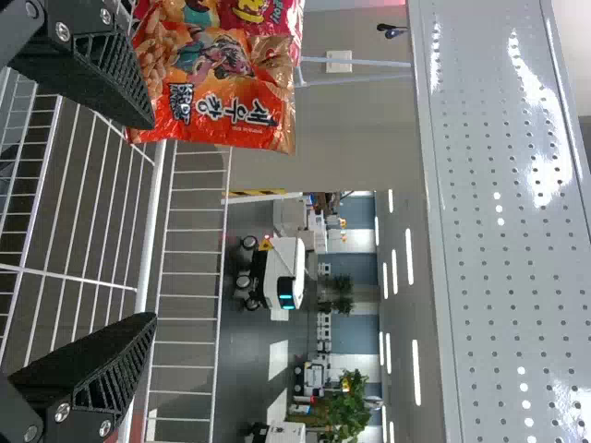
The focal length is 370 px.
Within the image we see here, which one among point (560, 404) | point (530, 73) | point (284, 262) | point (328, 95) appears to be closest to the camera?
point (560, 404)

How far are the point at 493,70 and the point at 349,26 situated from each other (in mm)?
1489

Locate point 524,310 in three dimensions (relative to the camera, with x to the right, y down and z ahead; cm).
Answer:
(24.3, 9.9, 39.0)

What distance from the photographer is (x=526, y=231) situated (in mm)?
413

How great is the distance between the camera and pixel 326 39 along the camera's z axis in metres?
1.754

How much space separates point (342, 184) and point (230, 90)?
5.741ft

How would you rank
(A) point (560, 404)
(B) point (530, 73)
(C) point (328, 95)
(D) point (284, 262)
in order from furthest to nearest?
(D) point (284, 262)
(C) point (328, 95)
(B) point (530, 73)
(A) point (560, 404)

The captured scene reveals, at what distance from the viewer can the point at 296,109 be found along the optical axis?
1.651 meters

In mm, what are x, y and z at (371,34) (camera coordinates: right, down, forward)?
(344, -886, 1730)

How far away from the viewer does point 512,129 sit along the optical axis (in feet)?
1.473

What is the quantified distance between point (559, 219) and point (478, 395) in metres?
0.219

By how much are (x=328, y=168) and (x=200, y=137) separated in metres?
1.548

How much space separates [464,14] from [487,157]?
0.717 ft

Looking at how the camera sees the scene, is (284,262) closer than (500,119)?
No

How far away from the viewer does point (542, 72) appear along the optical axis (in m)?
0.467

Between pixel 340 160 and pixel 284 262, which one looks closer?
pixel 340 160

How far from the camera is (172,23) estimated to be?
441 millimetres

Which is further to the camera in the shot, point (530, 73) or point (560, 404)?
point (530, 73)

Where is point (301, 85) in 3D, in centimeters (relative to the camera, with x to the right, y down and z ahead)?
(0.7, -56.9, 153.8)

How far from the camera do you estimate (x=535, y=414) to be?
0.362m

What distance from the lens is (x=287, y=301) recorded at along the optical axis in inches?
154.57

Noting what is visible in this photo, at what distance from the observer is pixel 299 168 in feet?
6.478

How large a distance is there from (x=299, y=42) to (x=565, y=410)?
52.0cm
